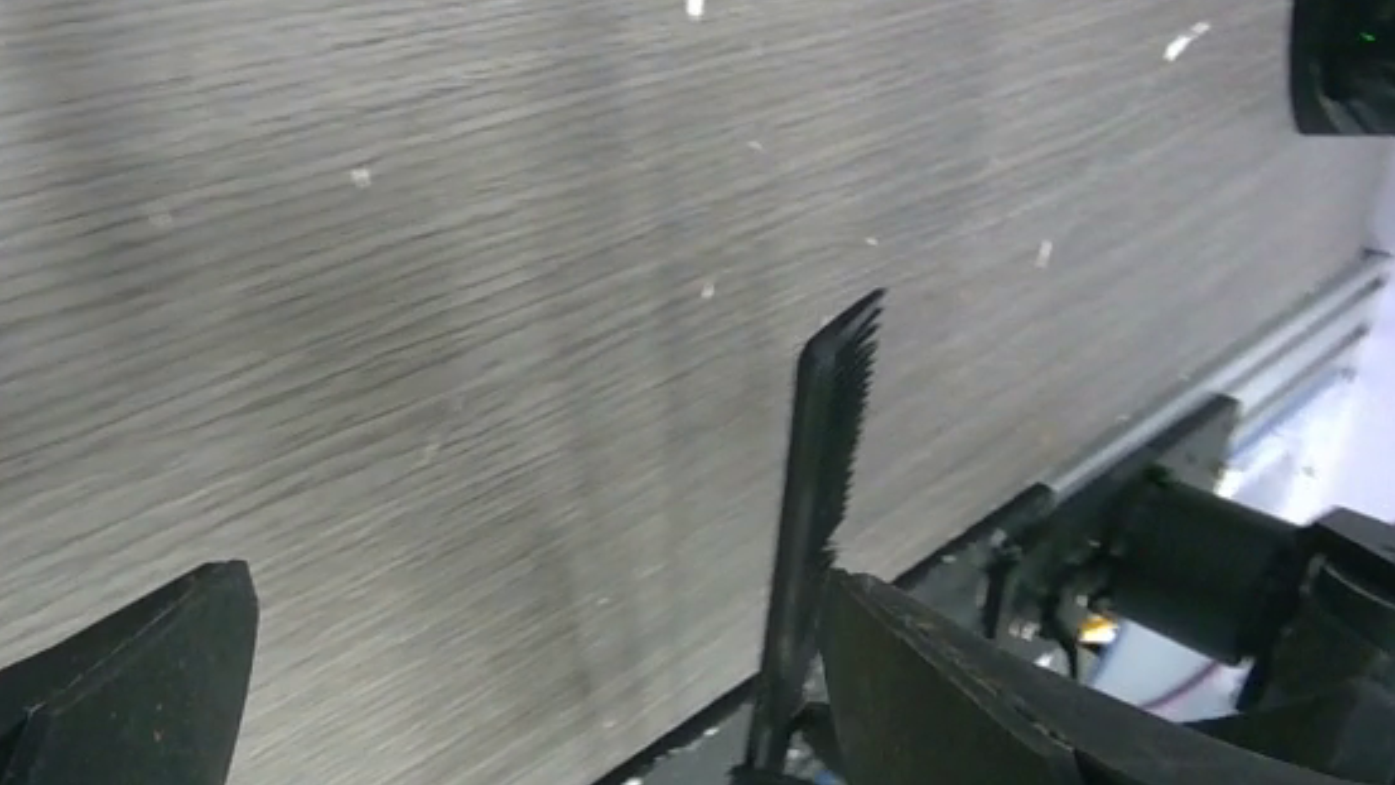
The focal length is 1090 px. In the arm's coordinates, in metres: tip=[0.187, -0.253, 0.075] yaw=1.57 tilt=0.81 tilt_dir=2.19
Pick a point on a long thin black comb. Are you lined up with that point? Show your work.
Long thin black comb: at (831, 397)
Spot straight below the gripper: (301, 439)
Offset right in the picture ≈ 0.066 m
Offset up in the picture ≈ 0.010 m
Picture right, in the arm's axes = (cos(yaw), sin(yaw)) = (cos(1.57), sin(1.57)) = (0.001, 1.000)
Picture up, in the arm's axes = (-sin(yaw), cos(yaw)) = (-1.000, 0.001)
Move = offset right × picture right + offset up × picture up = 0.066 × (0.001, 1.000) + 0.010 × (-1.000, 0.001) = (-0.010, 0.066) m
Goal = tip + move = (0.187, -0.253) + (-0.010, 0.066) = (0.177, -0.187) m
Length of the move = √((-0.010)² + 0.066²) = 0.067 m
Lined up (within 0.02 m)? 0.067 ≥ 0.02, so no
